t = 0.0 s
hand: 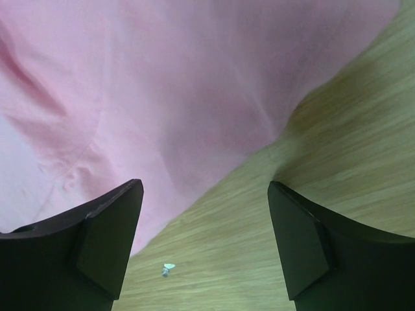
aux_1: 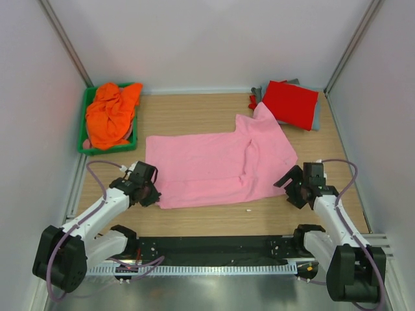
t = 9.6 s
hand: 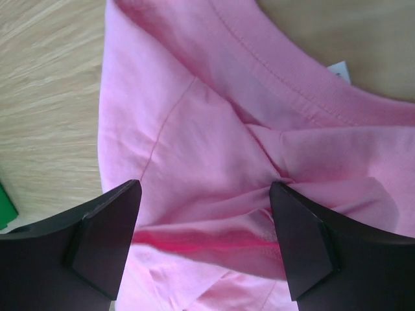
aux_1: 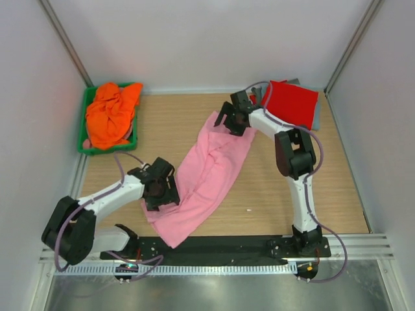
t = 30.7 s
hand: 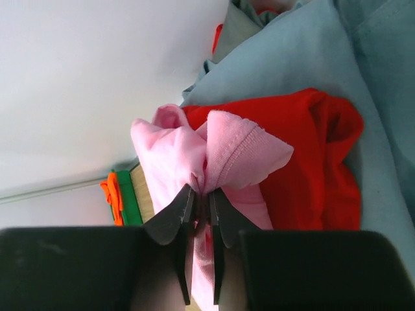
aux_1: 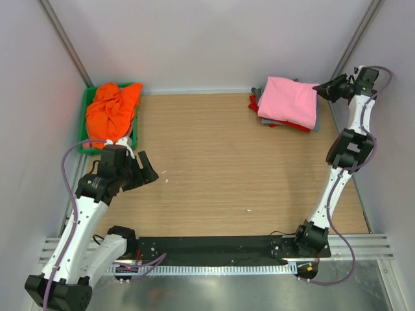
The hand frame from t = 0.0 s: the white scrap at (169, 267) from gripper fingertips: 14.4 centimeters
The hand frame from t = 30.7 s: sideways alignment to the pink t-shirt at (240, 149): 1.9 centimeters to the right
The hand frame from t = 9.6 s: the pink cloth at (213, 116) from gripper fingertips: 4.0 centimeters
